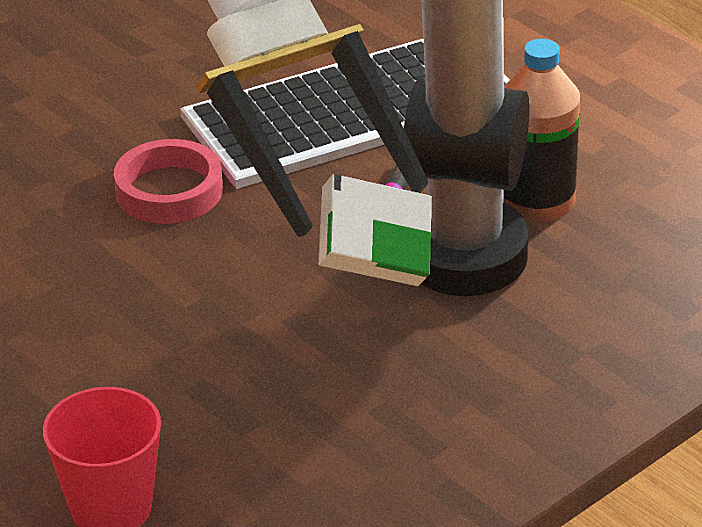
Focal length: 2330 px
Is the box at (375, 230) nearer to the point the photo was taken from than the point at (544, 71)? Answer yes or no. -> Yes
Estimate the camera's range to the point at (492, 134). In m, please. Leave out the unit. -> 1.92
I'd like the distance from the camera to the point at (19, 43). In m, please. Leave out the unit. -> 2.34
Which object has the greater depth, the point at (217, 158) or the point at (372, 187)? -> point at (217, 158)
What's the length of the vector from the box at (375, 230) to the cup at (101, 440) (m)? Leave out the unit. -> 0.33
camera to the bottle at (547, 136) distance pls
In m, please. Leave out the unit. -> 2.03
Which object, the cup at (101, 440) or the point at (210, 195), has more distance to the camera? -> point at (210, 195)
